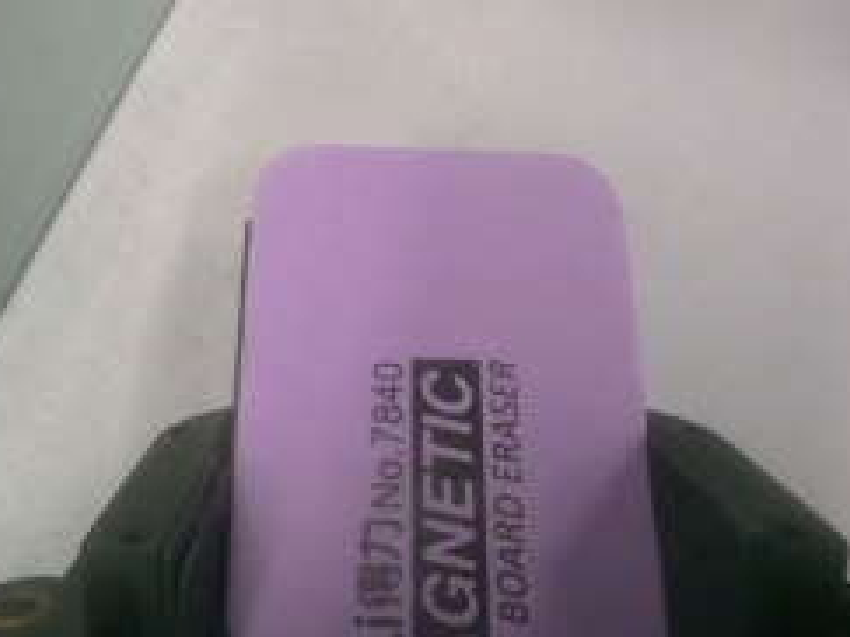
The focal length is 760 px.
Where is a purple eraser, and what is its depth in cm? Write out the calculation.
Pixel: (445, 621)
Endpoints: (236, 493), (645, 493)
Span in the image = 645 − 236 = 409 px
True span ≈ 4.3 cm
Depth = focal length × true span / span in the image = 760 × 4.3 / 409 = 8.0 cm
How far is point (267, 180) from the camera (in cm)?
8.9
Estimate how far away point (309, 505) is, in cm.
7.8
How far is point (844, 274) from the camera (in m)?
0.14
